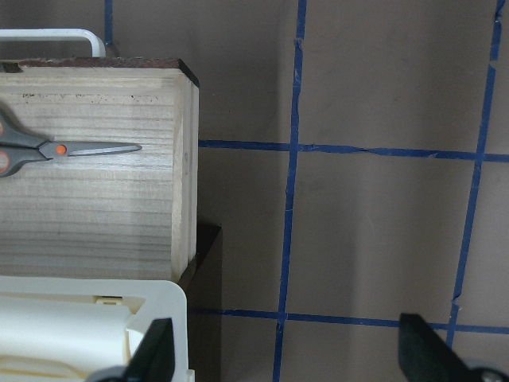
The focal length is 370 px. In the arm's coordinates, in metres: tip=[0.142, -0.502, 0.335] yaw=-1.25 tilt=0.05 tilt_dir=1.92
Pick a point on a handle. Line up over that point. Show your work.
Handle: at (13, 157)
Going straight down, the gripper lands at: (279, 205)
Error right in the picture ~ -0.274 m
Error up in the picture ~ 0.074 m
Picture right, in the arm's axes = (cos(yaw), sin(yaw)) = (cos(-1.25), sin(-1.25)) = (0.315, -0.949)
Picture up, in the arm's axes = (-sin(yaw), cos(yaw)) = (0.949, 0.315)
Move = error right * picture right + error up * picture up = -0.274 * (0.315, -0.949) + 0.074 * (0.949, 0.315) = (-0.016, 0.283) m
Target = tip + move = (0.142, -0.502) + (-0.016, 0.283) = (0.126, -0.219) m
Distance to move = sqrt((-0.016)**2 + 0.283**2) = 0.283 m
Lined up before moving (within 0.02 m)? 0.283 >= 0.02, so no
